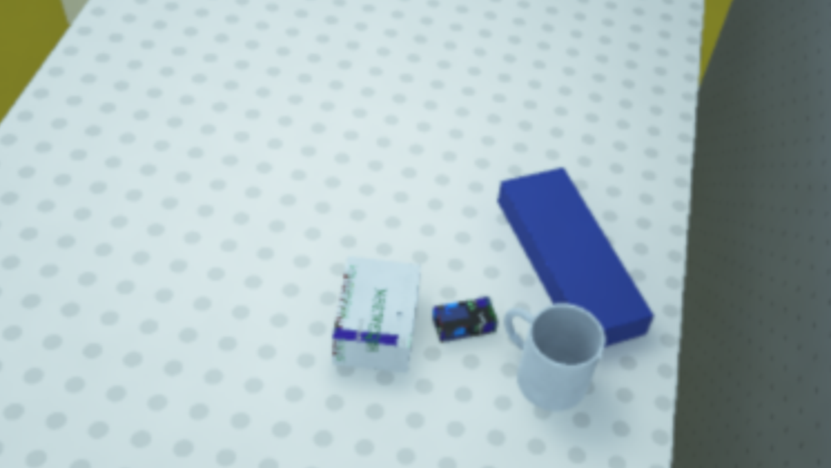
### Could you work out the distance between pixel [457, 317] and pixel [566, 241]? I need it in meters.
0.170

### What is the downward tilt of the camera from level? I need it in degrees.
49

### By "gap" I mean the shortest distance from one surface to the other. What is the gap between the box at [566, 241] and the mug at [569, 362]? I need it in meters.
0.009

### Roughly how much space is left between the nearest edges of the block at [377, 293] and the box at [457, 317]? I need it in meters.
0.019

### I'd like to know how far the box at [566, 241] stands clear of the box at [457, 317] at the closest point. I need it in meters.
0.077

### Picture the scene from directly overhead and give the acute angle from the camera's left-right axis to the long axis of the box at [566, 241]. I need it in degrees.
70

